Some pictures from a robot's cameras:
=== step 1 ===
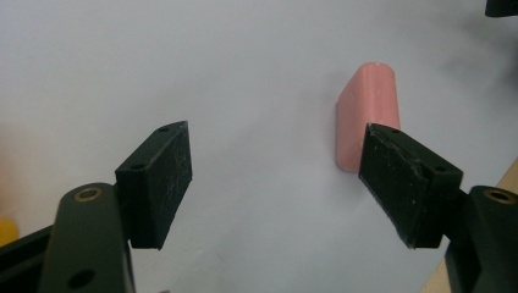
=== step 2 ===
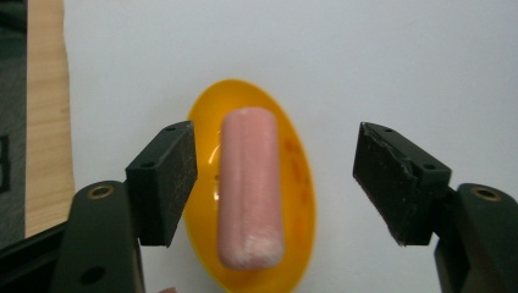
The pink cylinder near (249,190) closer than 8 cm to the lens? Nope
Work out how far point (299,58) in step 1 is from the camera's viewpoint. About 27.0 cm.
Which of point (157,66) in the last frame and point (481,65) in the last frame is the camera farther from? I think point (481,65) in the last frame.
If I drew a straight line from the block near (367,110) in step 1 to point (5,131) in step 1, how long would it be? roughly 27.0 cm
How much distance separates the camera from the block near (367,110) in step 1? I'd say 18.9 cm.
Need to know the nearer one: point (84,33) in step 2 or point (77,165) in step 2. Point (77,165) in step 2 is in front.
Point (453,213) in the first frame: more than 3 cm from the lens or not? Yep
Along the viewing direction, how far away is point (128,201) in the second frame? Somewhere near 7.1 cm.
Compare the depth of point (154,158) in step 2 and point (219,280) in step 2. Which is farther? Point (219,280) in step 2 is more distant.
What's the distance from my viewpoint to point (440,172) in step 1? I'd estimate 7.1 cm.
